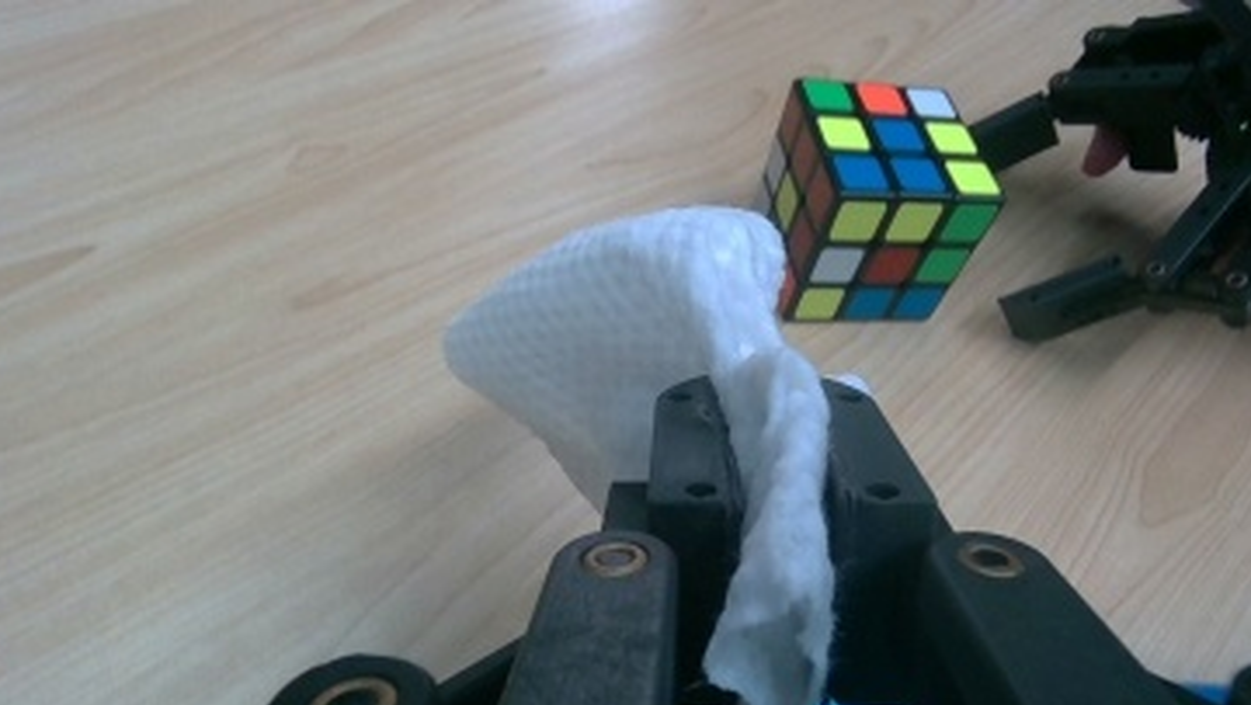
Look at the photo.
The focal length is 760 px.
the white wipe near (634, 310) camera depth:
12.1 cm
true width of the cube near (880, 199):
7.9 cm
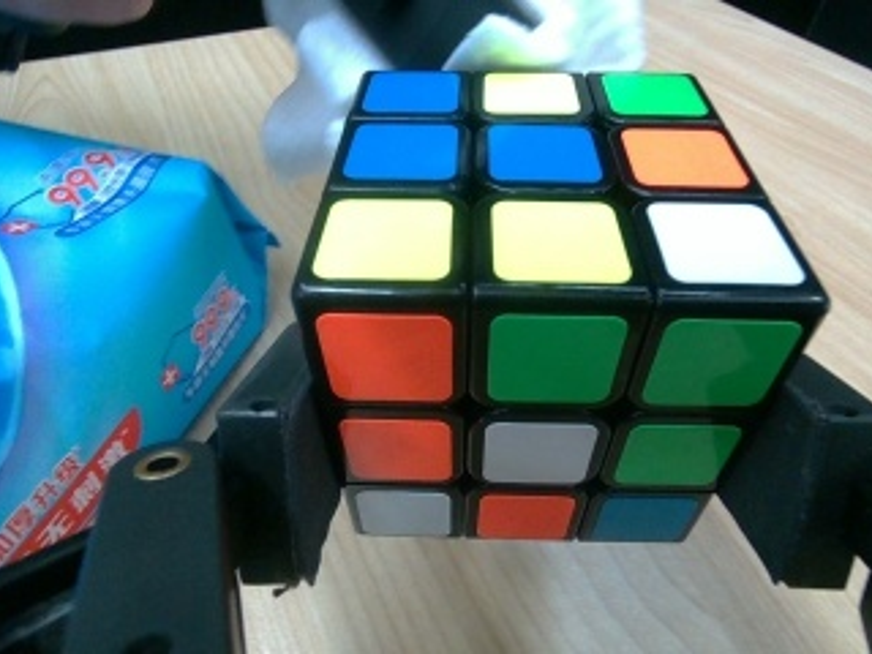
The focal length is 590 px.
the multicoloured puzzle cube near (562, 301) camera depth:
5.6 cm
true width of the multicoloured puzzle cube near (562, 301):
5.0 cm
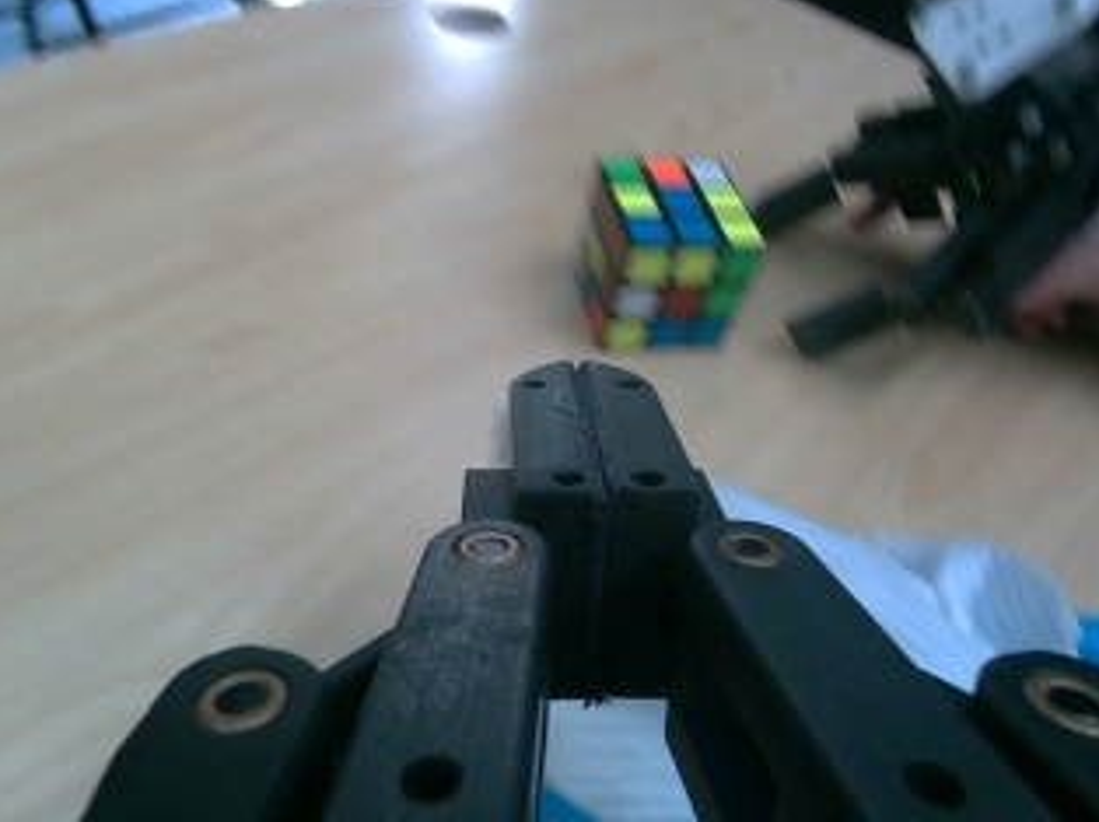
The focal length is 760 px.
the cube near (670, 243) camera depth:
28.2 cm
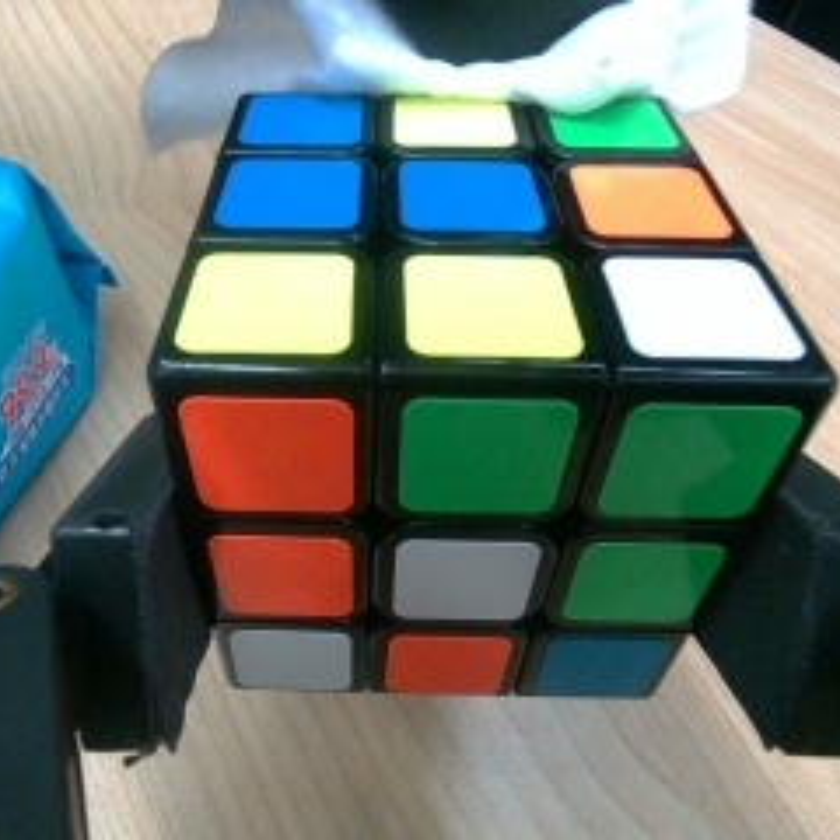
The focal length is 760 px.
the multicoloured puzzle cube near (495, 383) camera depth:
5.5 cm
